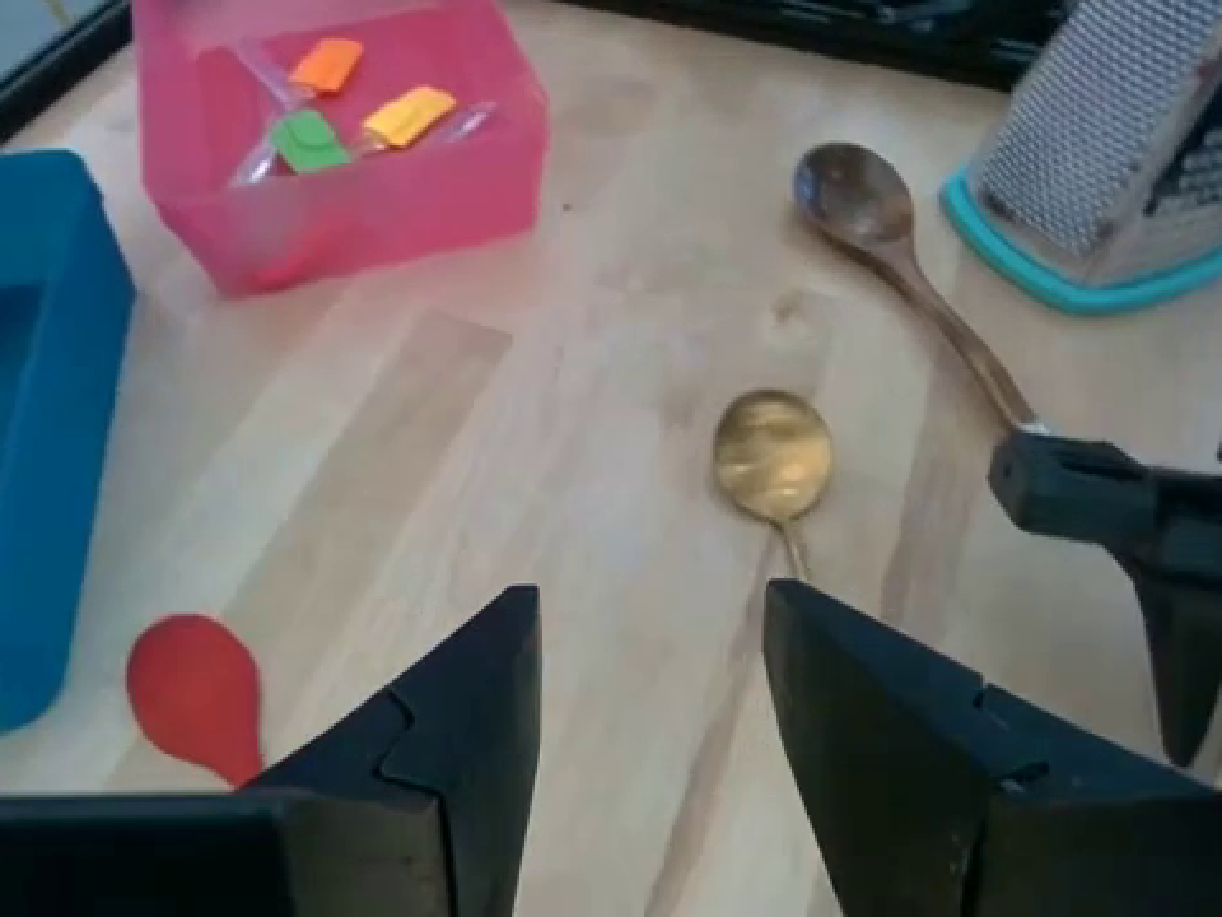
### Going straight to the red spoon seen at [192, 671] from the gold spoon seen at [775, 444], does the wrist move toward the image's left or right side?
left

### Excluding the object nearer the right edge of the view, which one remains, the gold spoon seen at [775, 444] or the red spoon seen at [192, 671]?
the red spoon

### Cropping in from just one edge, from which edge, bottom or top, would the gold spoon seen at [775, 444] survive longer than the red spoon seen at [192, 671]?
bottom

